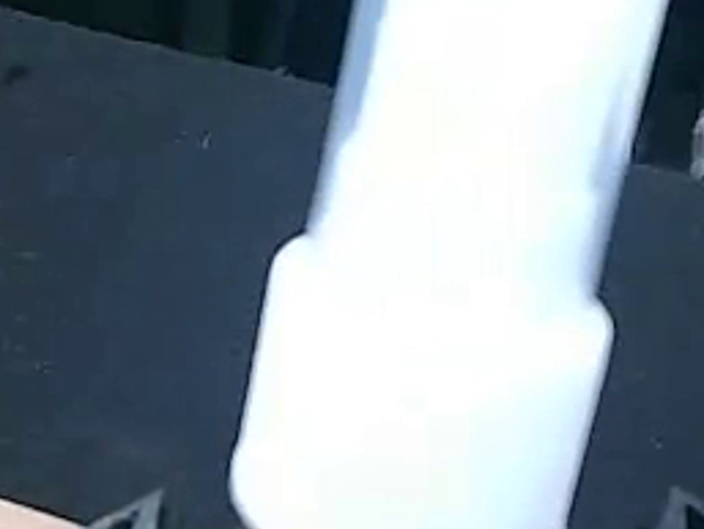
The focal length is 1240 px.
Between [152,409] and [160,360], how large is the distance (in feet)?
0.042

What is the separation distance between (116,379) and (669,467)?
108 mm

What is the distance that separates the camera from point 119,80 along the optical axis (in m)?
0.312

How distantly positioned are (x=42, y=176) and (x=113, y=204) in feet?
0.060

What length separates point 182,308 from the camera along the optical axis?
0.255m

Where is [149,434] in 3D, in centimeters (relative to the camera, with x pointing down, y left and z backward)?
(3.2, 3.8, -23.1)

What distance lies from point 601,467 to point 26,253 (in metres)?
0.125

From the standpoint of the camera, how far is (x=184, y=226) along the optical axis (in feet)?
0.898

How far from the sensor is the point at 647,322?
0.875ft

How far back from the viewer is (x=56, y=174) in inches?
11.04

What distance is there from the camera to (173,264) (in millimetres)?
264

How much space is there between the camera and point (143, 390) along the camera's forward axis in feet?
0.783

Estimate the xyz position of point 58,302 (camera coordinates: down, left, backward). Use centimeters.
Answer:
(0.8, 6.0, -25.1)

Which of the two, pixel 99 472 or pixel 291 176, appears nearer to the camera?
pixel 99 472

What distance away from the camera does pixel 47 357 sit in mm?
241
